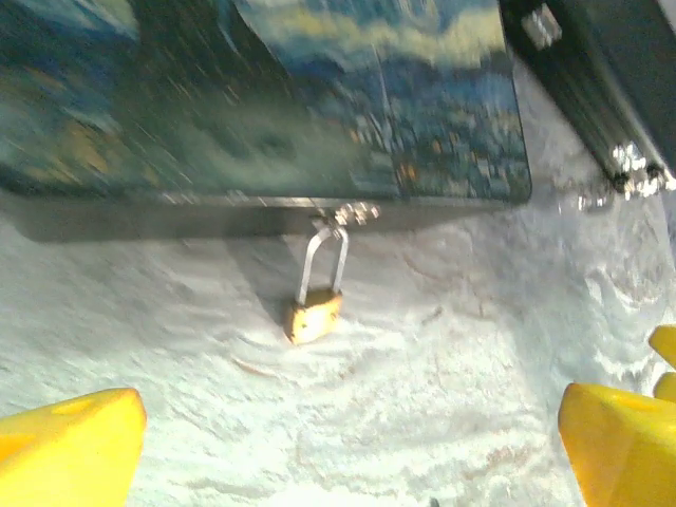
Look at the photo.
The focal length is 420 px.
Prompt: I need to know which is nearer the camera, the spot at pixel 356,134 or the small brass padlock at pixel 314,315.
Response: Looks like the spot at pixel 356,134.

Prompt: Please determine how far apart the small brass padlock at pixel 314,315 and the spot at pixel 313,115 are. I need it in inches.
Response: Roughly 4 inches.

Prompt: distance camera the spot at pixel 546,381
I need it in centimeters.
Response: 36 centimeters from the camera.

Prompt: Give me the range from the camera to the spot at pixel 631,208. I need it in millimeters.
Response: Estimated at 506 millimeters.

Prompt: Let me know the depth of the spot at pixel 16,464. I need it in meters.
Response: The depth is 0.06 meters.

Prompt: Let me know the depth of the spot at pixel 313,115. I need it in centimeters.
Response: Its depth is about 16 centimeters.

